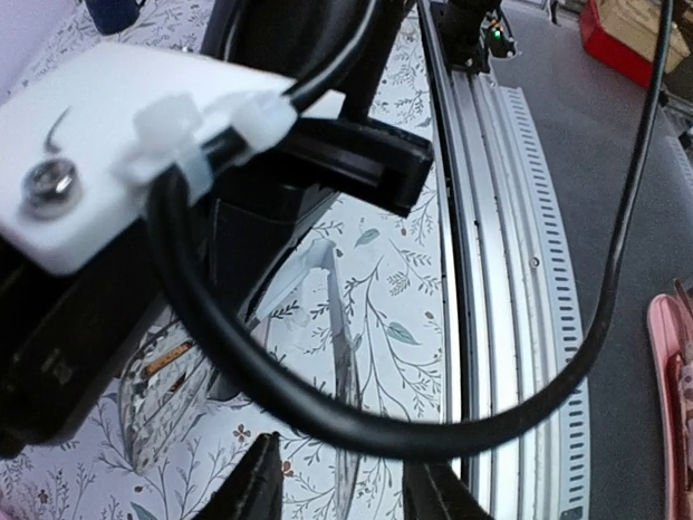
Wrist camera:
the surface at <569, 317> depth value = 0.35 metres
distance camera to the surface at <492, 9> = 0.44 metres
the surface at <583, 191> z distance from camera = 0.42 metres
